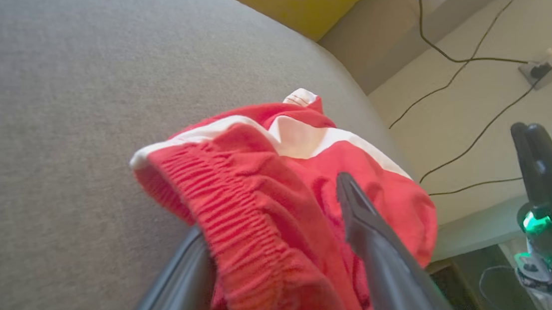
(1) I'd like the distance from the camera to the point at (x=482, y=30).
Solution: 71.6 centimeters
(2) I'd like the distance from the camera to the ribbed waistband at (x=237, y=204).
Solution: 8.3 centimeters
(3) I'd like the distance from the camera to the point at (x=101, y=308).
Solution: 9.7 centimeters
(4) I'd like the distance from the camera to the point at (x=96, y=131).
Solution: 12.9 centimeters
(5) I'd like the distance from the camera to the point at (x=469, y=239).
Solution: 61.8 centimeters
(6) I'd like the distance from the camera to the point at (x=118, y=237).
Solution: 11.2 centimeters
